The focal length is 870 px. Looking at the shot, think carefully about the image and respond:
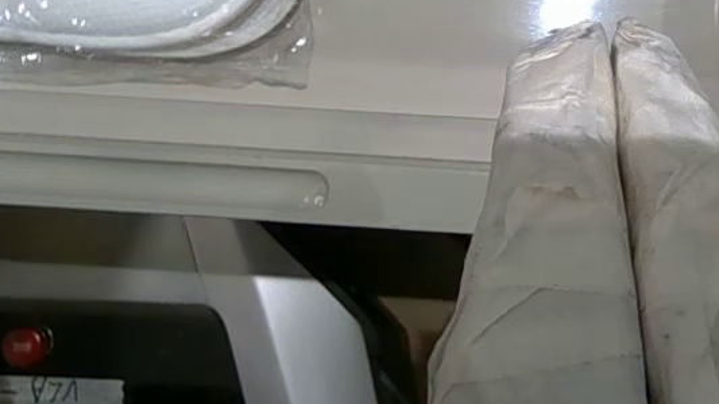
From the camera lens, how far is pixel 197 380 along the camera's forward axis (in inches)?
24.38

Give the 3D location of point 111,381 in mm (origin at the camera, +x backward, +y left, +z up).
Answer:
(-631, 158, -116)

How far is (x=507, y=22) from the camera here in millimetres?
431

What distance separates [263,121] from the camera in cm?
30.3

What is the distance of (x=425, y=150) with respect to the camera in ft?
0.929

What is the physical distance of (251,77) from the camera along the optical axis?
0.452 meters

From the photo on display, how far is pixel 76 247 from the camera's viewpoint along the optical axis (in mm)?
627

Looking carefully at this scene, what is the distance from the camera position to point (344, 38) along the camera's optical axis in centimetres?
44.7

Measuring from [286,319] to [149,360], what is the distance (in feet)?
0.307

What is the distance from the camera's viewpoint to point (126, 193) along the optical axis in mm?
264

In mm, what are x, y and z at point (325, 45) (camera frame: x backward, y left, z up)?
(-449, 16, 80)

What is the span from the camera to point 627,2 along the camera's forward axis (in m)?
0.418

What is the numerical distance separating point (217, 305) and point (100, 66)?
214 millimetres

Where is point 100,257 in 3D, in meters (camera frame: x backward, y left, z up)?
(-0.625, 0.166, -0.035)

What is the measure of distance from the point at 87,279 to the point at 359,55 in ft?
0.919
